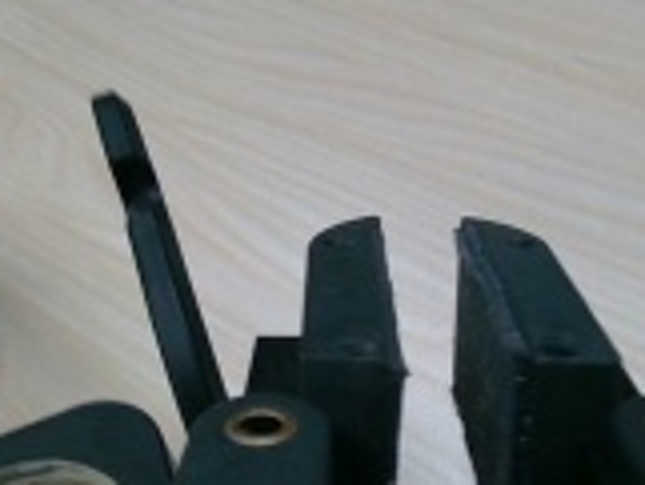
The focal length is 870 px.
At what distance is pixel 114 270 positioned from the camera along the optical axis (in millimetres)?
343

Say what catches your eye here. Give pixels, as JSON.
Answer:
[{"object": "lid", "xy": [146, 246]}]

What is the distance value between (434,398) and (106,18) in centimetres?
31.0

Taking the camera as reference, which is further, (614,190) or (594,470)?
(614,190)

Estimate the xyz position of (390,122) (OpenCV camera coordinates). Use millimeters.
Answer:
(30, -53, 383)

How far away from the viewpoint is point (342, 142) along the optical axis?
0.378m

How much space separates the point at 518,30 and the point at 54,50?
24.3 cm

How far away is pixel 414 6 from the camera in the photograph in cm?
44.7

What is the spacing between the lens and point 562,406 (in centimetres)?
7.6

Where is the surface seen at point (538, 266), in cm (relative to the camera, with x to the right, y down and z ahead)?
(2.3, 0.3, 9.4)

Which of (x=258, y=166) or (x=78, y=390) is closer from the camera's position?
(x=78, y=390)

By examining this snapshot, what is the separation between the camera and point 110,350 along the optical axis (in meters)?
0.316

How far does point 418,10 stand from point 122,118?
35.5 centimetres

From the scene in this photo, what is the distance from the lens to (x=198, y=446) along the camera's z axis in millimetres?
69

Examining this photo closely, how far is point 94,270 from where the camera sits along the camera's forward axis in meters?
0.345

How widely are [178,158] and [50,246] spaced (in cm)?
6.8

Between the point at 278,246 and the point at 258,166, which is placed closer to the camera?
the point at 278,246

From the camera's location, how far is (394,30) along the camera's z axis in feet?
1.422
